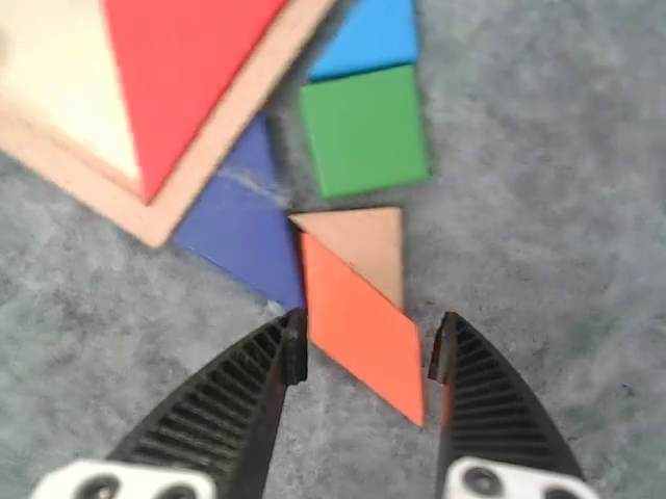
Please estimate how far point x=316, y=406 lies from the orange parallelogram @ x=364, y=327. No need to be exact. Approx. 3 cm
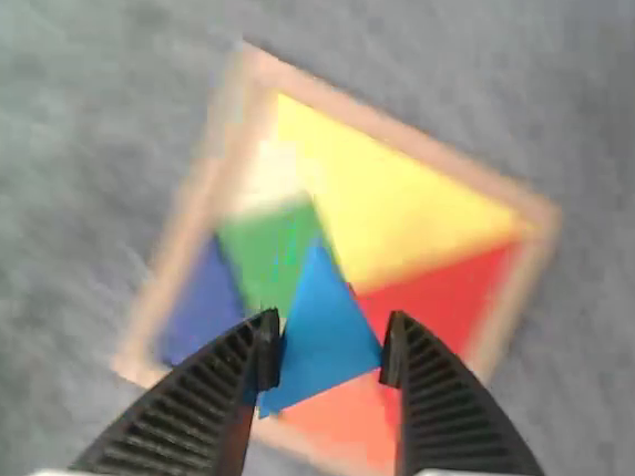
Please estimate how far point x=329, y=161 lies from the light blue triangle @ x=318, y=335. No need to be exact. Approx. 8 cm
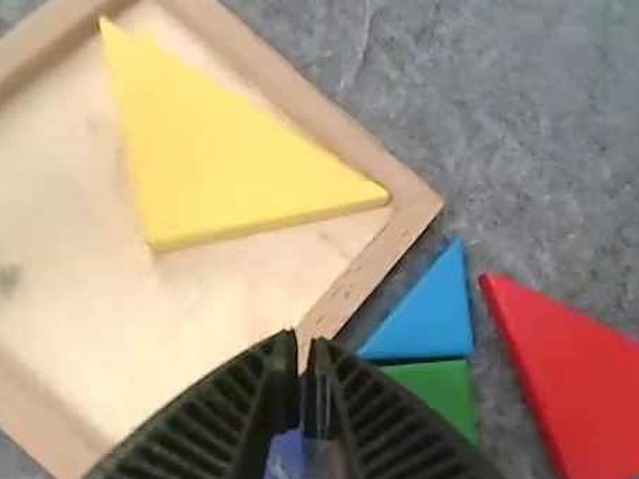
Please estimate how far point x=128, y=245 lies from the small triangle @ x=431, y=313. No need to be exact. Approx. 9 cm
